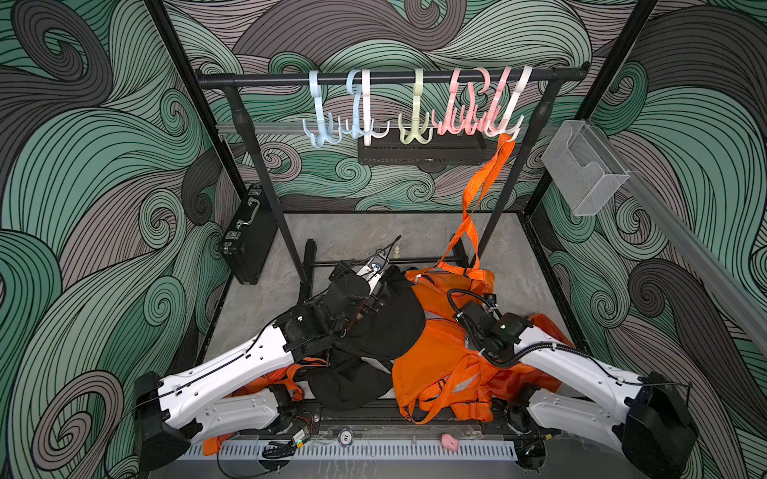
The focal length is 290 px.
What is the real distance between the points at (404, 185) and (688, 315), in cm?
88.3
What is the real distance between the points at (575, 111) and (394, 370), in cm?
99.1
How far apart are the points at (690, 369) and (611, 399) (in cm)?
39.0
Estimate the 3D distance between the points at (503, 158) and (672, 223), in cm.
42.2
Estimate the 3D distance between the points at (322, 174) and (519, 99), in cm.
77.9
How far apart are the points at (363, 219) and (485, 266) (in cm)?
51.7
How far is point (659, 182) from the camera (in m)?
0.701
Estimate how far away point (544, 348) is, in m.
0.523
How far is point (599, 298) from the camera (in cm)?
89.6
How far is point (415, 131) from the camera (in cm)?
57.2
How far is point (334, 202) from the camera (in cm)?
124.5
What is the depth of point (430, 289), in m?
0.886
